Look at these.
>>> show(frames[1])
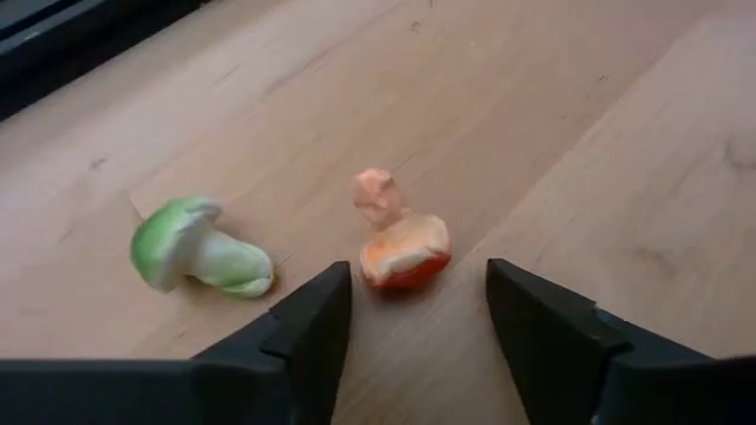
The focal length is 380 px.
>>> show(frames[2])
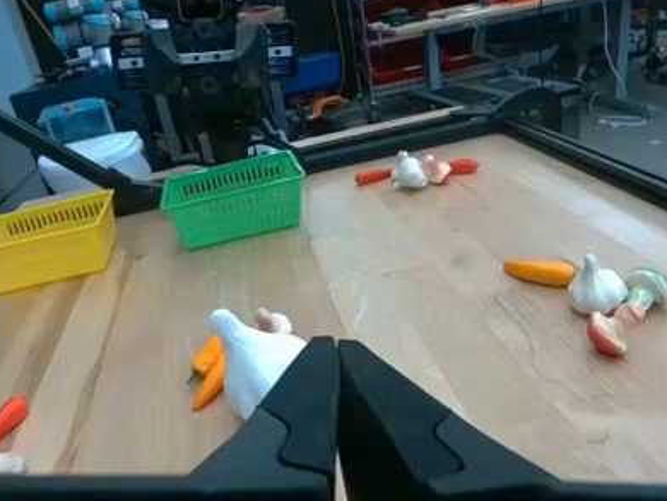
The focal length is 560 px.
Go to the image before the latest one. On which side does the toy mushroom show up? left
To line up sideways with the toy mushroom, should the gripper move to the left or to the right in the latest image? right
